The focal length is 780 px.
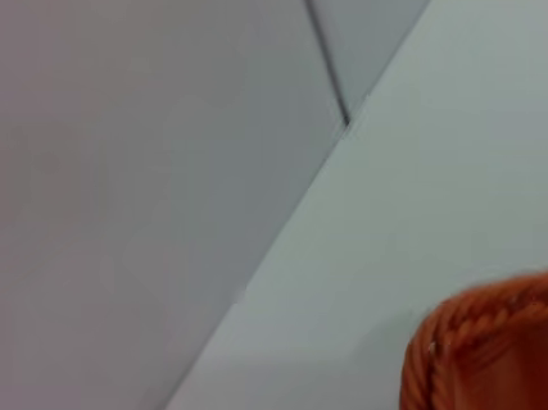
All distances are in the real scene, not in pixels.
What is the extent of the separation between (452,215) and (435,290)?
4.0cm

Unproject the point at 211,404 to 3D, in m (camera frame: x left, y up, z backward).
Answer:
(0.028, -0.089, -0.352)

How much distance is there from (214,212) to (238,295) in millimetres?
56

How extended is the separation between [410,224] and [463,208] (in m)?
0.03

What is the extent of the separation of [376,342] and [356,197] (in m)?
0.08

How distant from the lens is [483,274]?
1.159 ft

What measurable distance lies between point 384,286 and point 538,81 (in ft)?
0.46

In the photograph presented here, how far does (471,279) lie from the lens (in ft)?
1.16

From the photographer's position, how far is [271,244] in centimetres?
38.3

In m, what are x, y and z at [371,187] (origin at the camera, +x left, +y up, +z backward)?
(-0.049, 0.009, -0.388)

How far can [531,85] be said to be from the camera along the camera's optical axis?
15.80 inches

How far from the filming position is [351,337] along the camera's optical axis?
0.35 metres

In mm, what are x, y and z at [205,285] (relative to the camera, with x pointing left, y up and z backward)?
(30, -36, -349)

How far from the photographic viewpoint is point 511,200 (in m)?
0.37

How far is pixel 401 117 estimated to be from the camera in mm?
405

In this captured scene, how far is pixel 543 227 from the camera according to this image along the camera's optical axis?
358 millimetres

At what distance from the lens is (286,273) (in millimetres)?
375

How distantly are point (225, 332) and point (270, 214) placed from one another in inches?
2.34
